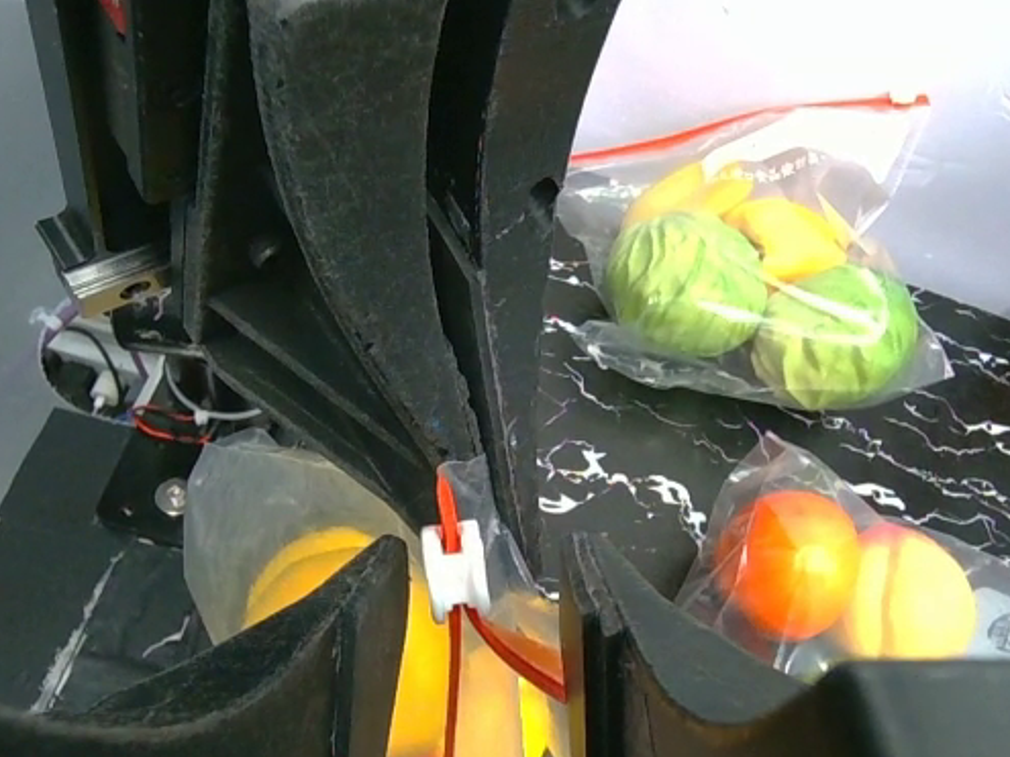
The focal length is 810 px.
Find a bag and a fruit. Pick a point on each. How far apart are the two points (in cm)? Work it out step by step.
Bag: at (745, 284), depth ≈ 47.6 cm
Fruit: at (786, 551), depth ≈ 39.8 cm
Offset in the image plane ≈ 14.9 cm
Depth offset = 47.6 - 39.8 = 7.8 cm
Total distance = sqrt(offset in the image plane^2 + depth offset^2) = sqrt(14.9^2 + 7.8^2) = 16.8 cm
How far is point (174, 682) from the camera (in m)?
0.078
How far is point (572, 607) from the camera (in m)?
0.132
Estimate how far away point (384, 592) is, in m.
0.128
